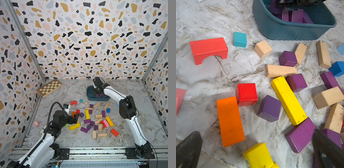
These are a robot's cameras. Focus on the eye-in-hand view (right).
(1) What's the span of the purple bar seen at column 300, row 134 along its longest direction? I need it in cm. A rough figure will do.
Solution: 6
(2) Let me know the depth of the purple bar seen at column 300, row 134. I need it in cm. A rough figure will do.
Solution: 19
